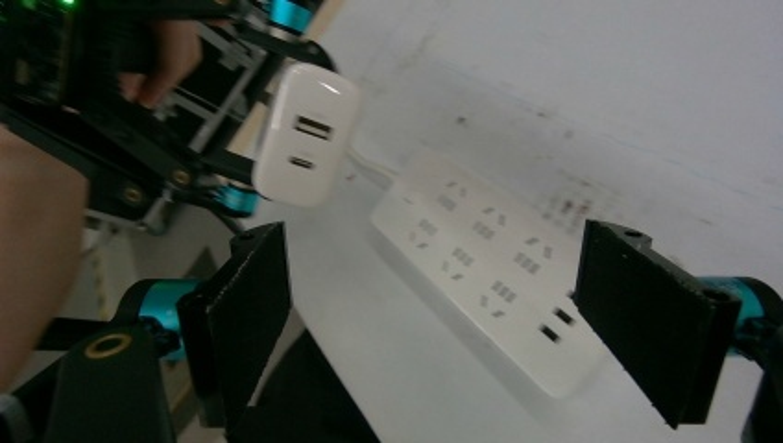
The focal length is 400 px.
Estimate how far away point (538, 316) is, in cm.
26.0
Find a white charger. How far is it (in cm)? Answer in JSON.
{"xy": [314, 109], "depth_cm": 14.8}
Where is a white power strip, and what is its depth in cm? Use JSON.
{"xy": [499, 261], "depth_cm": 28.7}
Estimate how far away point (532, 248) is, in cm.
27.6
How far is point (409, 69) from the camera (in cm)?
44.7
